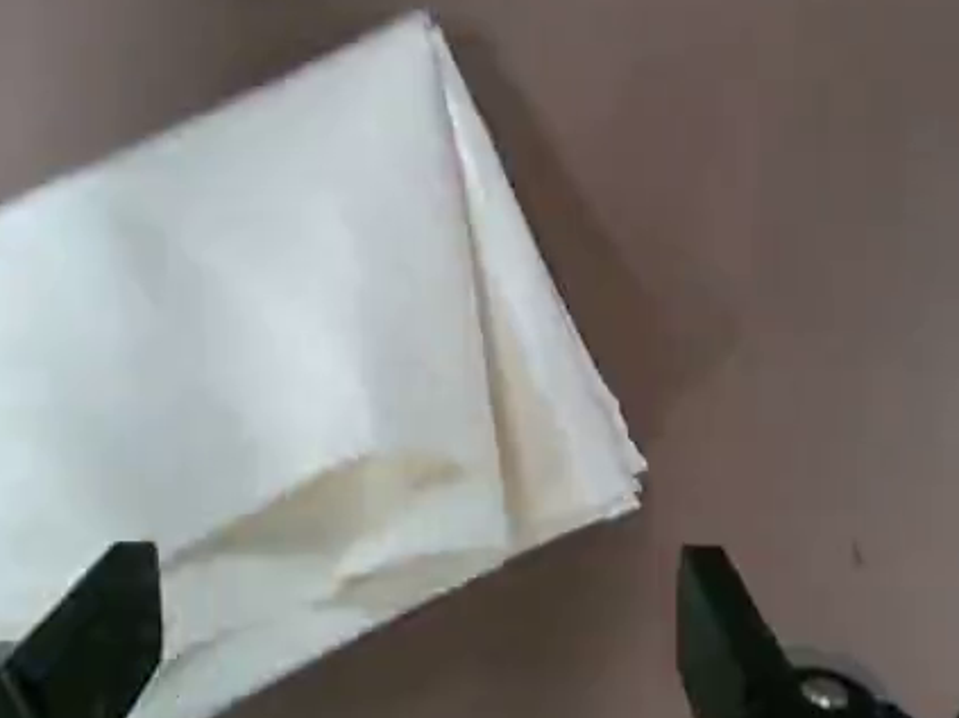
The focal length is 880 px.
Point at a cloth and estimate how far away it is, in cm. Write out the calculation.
Location: (241, 374)
Endpoints: (102, 162), (334, 648)
Size in the image = √((334 − 102)² + (648 − 162)²) = 539 px
Physical size ≈ 19.3 cm
Distance = focal length × physical size / size in the image = 880 × 19.3 / 539 = 31.5 cm
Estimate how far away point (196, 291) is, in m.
0.298
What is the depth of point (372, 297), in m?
0.289
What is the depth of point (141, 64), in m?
0.325
